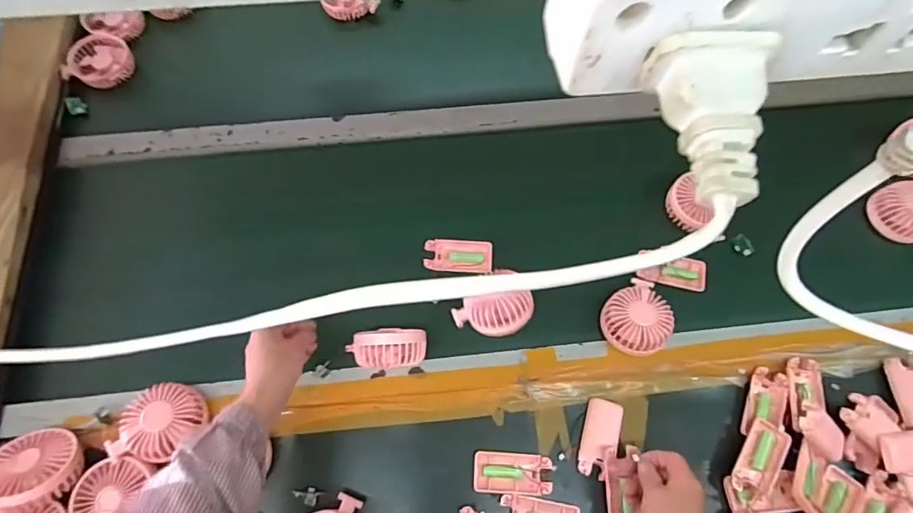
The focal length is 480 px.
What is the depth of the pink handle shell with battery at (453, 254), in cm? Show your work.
Edge pixels: (423, 249), (493, 253)
Physical span ≈ 9.9 cm
Span in the image = √((493 − 423)² + (253 − 249)²) = 70 px
Depth = focal length × physical span ÷ span in the image = 480 × 9.9 ÷ 70 = 67.9 cm
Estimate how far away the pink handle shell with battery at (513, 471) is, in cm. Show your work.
Edge pixels: (473, 464), (554, 469)
Physical span ≈ 10.0 cm
Span in the image = √((554 − 473)² + (469 − 464)²) = 81 px
Depth = focal length × physical span ÷ span in the image = 480 × 10.0 ÷ 81 = 59.3 cm
